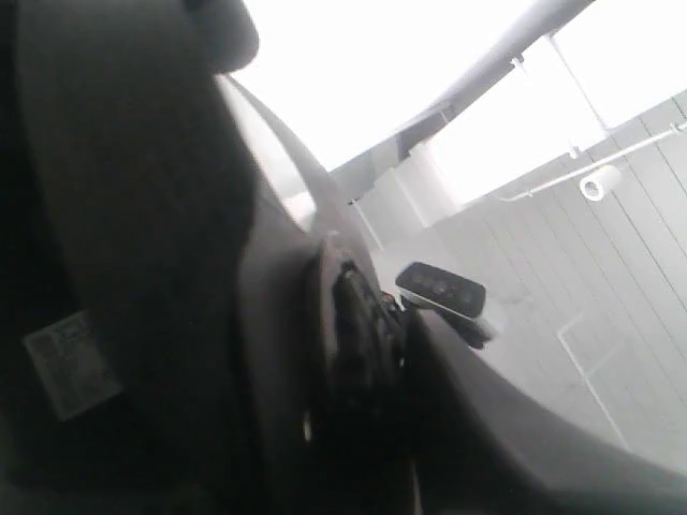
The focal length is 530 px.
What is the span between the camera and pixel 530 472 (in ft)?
0.19
